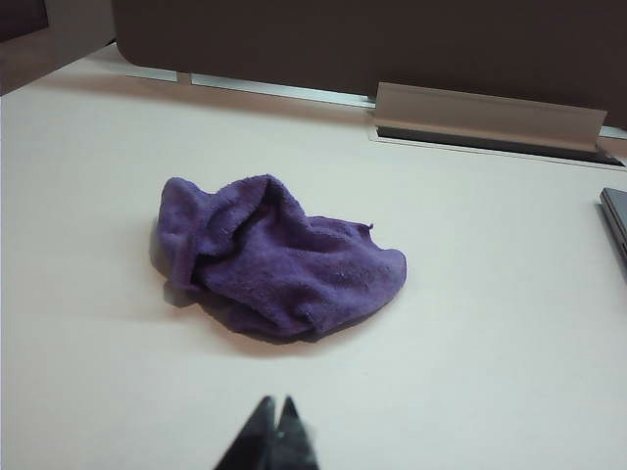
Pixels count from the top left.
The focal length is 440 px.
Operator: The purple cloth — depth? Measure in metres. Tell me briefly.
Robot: I'd estimate 0.301 metres.
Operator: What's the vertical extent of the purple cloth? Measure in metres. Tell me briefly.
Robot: I'd say 0.070 metres.
